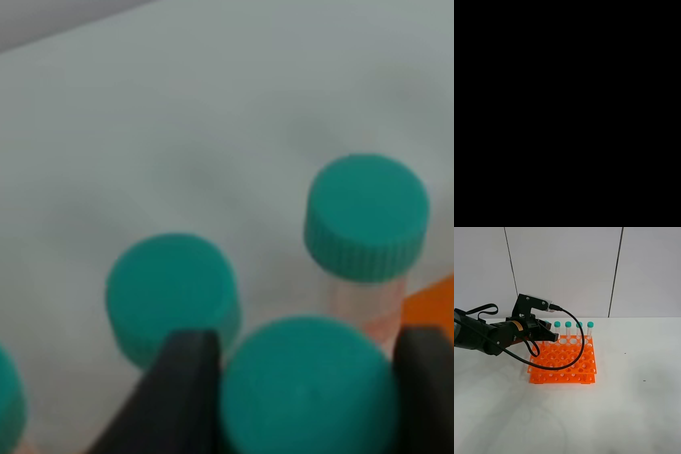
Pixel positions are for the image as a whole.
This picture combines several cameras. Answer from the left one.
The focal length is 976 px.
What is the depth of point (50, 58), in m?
0.42
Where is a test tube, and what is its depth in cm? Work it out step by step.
Location: (308, 422)
Edges: (222, 430), (397, 430)
Apparent size = 397 - 222 = 175 px
True size ≈ 1.8 cm
Distance = focal length × true size / apparent size = 976 × 1.8 / 175 = 10.0 cm
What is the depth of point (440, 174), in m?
0.37
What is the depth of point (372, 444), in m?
0.10
